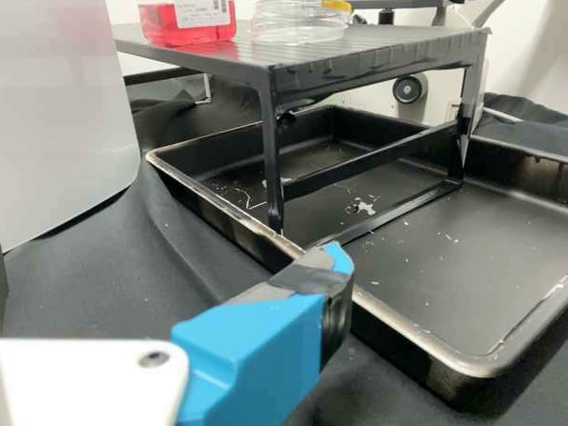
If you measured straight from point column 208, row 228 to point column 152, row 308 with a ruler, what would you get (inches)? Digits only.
4.2
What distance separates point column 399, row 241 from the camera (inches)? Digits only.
13.9
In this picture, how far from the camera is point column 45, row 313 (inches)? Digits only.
11.7
